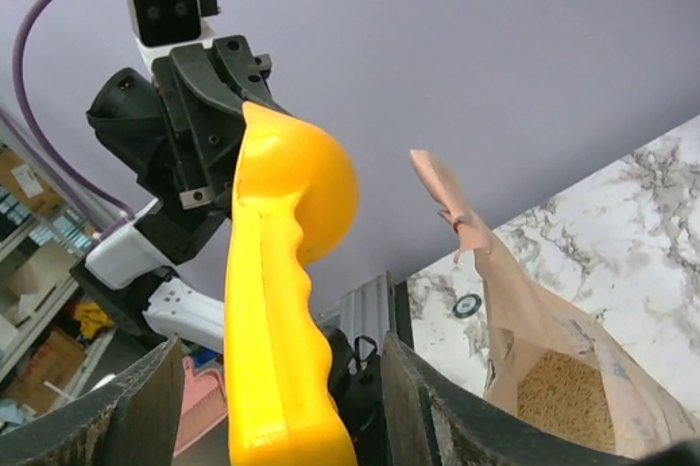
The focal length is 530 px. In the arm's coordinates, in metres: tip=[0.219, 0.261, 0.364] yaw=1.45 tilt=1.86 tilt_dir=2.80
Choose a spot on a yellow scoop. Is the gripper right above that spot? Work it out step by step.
Yellow scoop: at (296, 183)
Spot straight below the gripper: below the image
Gap right in the image ≈ 0.020 m
Gap up in the image ≈ 0.057 m
Image right, in the arm's axes = (cos(yaw), sin(yaw)) = (cos(1.45), sin(1.45)) = (0.121, 0.993)
Image up, in the arm's axes = (-sin(yaw), cos(yaw)) = (-0.993, 0.121)
Move = gap right * image right + gap up * image up = 0.020 * (0.121, 0.993) + 0.057 * (-0.993, 0.121) = (-0.054, 0.027) m
Goal = tip + move = (0.219, 0.261) + (-0.054, 0.027) = (0.165, 0.288) m
Length of the move = sqrt((-0.054)^2 + 0.027^2) = 0.060 m
Lined up (within 0.02 m)? 0.060 >= 0.02, so no
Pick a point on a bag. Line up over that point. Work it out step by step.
Bag: at (560, 376)
Spot straight below the gripper: below the image
Gap right in the image ≈ 0.062 m
Gap up in the image ≈ 0.208 m
Image right, in the arm's axes = (cos(yaw), sin(yaw)) = (cos(1.45), sin(1.45)) = (0.121, 0.993)
Image up, in the arm's axes = (-sin(yaw), cos(yaw)) = (-0.993, 0.121)
Move = gap right * image right + gap up * image up = 0.062 * (0.121, 0.993) + 0.208 * (-0.993, 0.121) = (-0.199, 0.087) m
Goal = tip + move = (0.219, 0.261) + (-0.199, 0.087) = (0.020, 0.348) m
Length of the move = sqrt((-0.199)^2 + 0.087^2) = 0.217 m
Lined up before moving (within 0.02 m)? 0.217 >= 0.02, so no
